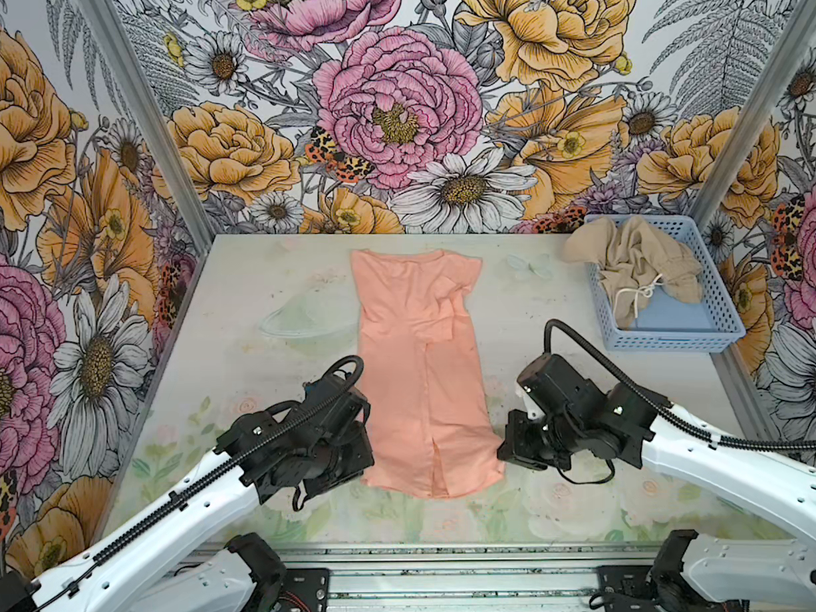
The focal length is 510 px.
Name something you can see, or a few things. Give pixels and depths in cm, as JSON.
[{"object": "beige drawstring garment", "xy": [630, 258], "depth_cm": 108.8}]
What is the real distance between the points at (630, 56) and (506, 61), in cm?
23.2
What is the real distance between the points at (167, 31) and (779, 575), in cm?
117.5
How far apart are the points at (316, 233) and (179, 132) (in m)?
0.369
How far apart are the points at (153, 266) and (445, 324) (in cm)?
61.7
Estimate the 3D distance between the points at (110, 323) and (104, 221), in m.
0.181
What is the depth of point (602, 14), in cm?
88.2
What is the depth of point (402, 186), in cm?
115.6
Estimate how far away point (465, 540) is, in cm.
81.3
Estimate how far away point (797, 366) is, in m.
0.923
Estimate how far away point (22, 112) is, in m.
0.706
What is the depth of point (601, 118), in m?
1.038
